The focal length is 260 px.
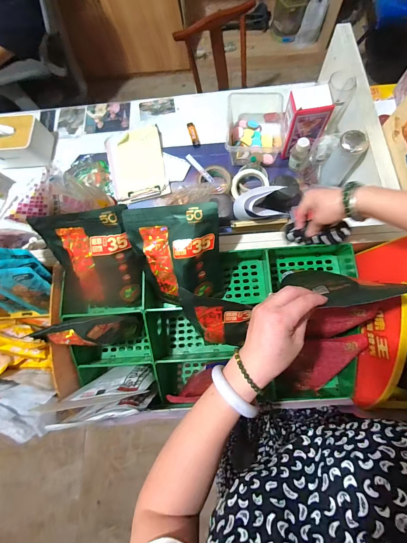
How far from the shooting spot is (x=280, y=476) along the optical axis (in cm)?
26.9

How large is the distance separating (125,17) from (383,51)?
1.402 meters

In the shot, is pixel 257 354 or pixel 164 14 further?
pixel 164 14

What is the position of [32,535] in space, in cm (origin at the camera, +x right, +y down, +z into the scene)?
(-71.5, 109.8, 132.2)

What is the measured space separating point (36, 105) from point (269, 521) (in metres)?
1.552

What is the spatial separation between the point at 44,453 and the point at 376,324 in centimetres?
151.0

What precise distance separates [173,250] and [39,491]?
147.9 cm

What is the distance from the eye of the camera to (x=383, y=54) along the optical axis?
1.162 meters

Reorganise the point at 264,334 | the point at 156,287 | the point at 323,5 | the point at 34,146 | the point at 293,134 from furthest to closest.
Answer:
the point at 323,5 > the point at 34,146 > the point at 293,134 > the point at 156,287 > the point at 264,334

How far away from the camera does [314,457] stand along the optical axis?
0.283 meters

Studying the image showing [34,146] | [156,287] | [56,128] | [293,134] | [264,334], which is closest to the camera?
[264,334]

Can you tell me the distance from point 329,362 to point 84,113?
995mm

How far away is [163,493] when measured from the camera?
32.4cm

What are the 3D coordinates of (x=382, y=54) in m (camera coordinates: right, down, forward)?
(0.953, -1.160, 1.166)

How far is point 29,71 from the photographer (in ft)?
3.422

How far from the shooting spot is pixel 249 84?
4.898ft

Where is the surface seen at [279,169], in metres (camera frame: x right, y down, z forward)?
(0.236, -0.317, 0.738)

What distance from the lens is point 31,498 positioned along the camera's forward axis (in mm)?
1342

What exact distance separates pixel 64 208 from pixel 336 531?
21.23 inches

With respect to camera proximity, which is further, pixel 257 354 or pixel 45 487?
pixel 45 487

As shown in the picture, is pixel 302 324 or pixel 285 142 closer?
pixel 302 324

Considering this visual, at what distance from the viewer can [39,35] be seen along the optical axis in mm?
970

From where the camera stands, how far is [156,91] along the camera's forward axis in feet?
5.398
